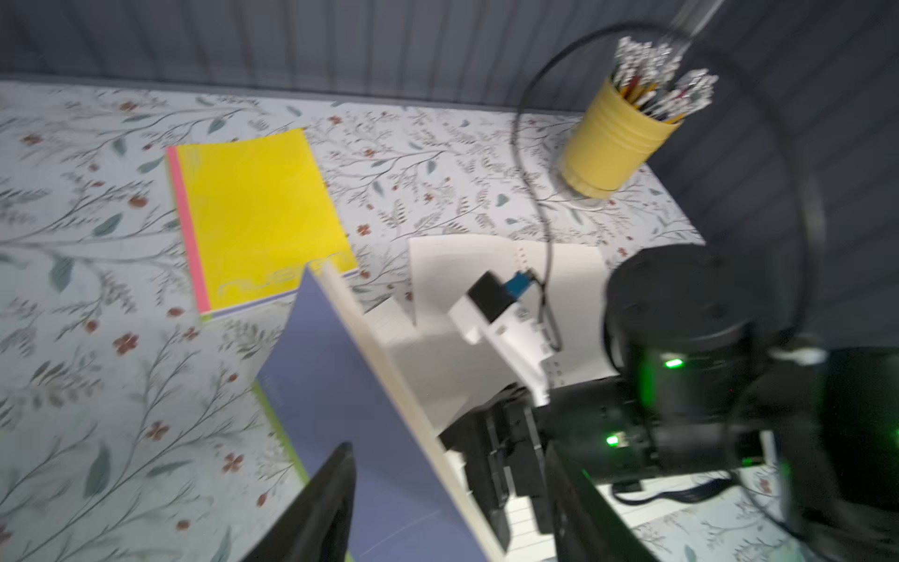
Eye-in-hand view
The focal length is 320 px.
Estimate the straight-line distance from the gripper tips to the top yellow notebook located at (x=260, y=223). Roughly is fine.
Approx. 35 cm.
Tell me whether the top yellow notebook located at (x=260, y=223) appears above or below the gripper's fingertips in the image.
Above.
